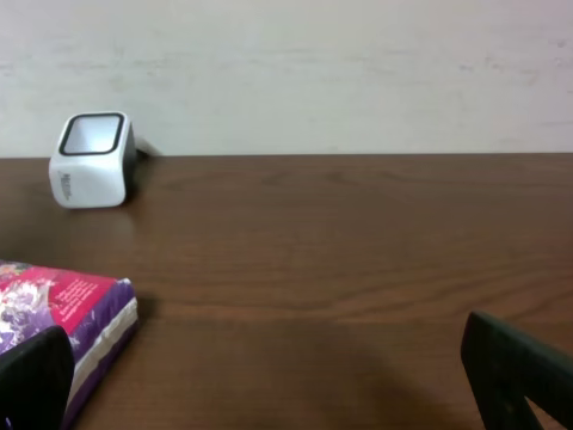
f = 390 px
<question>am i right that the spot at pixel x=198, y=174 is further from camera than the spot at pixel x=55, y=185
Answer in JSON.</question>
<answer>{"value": true}</answer>
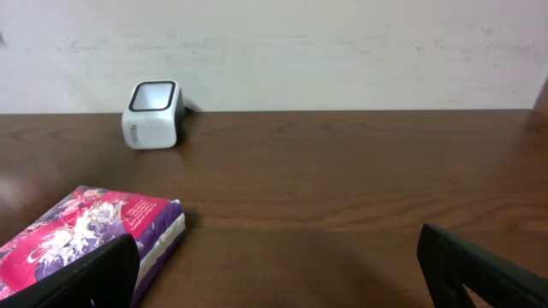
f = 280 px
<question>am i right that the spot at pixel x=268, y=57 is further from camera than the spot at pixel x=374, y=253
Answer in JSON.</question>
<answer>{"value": true}</answer>
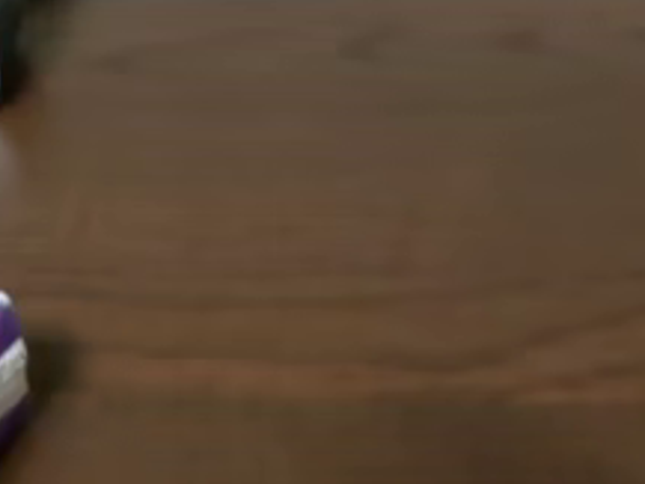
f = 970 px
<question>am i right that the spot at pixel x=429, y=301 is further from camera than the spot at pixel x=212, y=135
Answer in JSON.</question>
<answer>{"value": false}</answer>
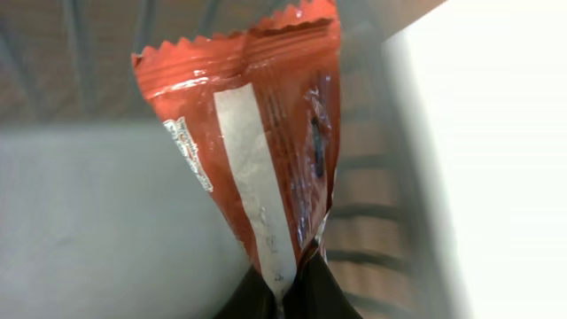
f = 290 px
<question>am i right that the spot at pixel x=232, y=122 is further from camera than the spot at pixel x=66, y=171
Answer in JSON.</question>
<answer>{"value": false}</answer>
